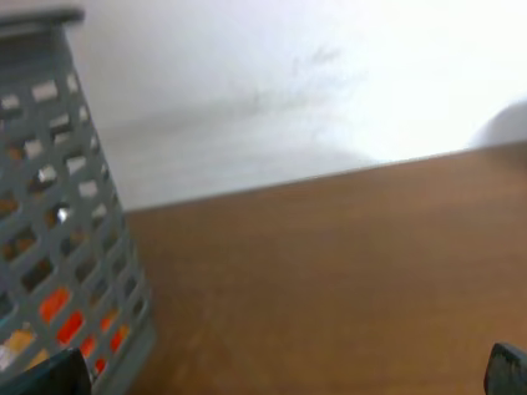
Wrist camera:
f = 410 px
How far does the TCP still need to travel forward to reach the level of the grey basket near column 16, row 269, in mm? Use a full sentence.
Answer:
Ignoring sideways offset, the grey basket near column 16, row 269 is ahead of the fingertips along the gripper's pointing direction by 129 millimeters.
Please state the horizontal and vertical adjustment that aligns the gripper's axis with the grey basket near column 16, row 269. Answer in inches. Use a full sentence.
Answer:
The sideways and vertical offset from the gripper's axis to the grey basket near column 16, row 269 is 6.3 inches to the left and 2.2 inches down.
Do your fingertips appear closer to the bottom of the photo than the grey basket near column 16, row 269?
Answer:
Yes.
